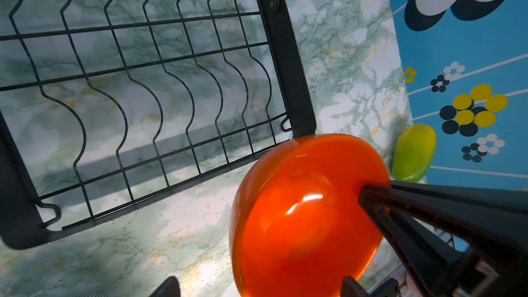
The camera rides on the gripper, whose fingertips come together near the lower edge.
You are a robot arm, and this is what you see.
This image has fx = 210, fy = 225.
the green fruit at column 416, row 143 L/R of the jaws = Right.
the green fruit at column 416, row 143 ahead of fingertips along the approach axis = 30.0 centimeters.
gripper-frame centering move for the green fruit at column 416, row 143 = Right 29.6 centimeters; down 4.3 centimeters.
